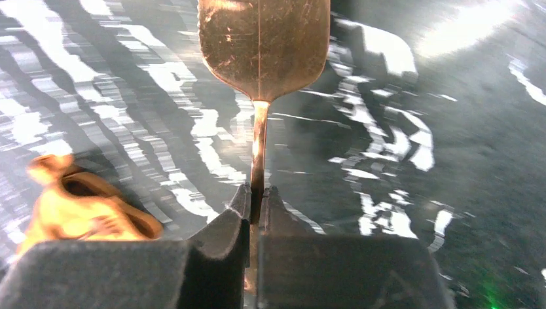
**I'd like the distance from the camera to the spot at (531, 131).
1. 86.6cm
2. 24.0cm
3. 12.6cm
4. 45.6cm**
3. 12.6cm

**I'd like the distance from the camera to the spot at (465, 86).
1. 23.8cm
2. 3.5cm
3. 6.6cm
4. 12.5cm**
4. 12.5cm

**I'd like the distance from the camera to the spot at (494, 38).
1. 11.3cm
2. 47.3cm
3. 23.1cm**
1. 11.3cm

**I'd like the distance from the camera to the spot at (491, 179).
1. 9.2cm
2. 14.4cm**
2. 14.4cm

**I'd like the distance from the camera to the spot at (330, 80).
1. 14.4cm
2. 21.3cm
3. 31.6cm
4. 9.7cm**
1. 14.4cm

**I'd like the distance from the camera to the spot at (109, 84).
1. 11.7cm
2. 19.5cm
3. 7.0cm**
2. 19.5cm

